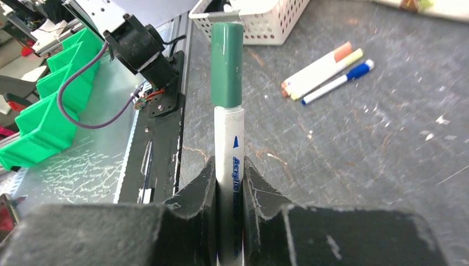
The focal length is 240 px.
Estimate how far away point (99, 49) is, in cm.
82.8
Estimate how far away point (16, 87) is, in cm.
220.7
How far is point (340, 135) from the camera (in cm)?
30.6
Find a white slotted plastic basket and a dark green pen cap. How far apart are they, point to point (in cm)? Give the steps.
White slotted plastic basket: pixel (267, 19), depth ≈ 40.6 cm
Dark green pen cap: pixel (227, 31), depth ≈ 8.6 cm
Difference across the image ≈ 16.9 cm
Depth difference = 40.6 - 8.6 = 32.0 cm
Total distance = sqrt(difference across the image^2 + depth difference^2) = sqrt(16.9^2 + 32.0^2) = 36.2 cm
